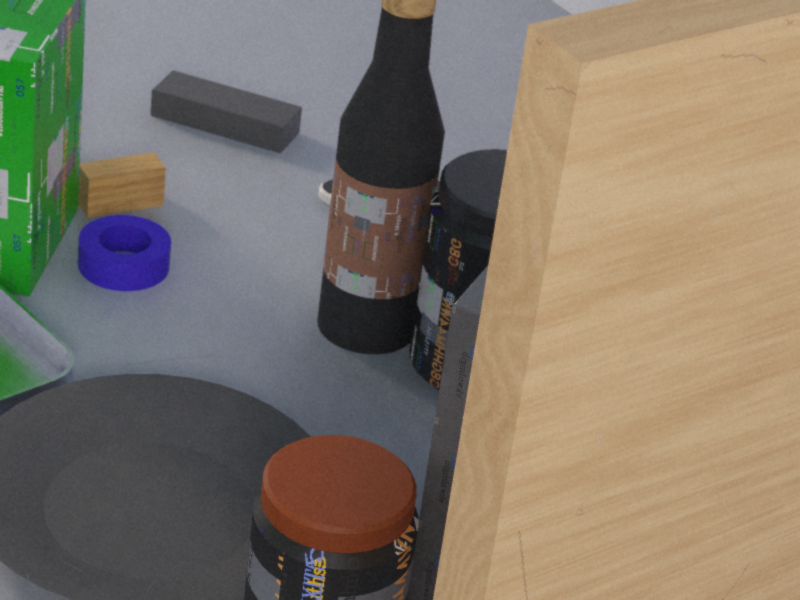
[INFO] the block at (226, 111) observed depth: 1.5 metres
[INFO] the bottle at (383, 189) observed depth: 1.2 metres
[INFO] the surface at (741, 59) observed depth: 0.5 metres
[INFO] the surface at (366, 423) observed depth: 1.2 metres
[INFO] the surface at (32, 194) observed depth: 1.2 metres
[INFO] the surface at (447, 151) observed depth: 1.5 metres
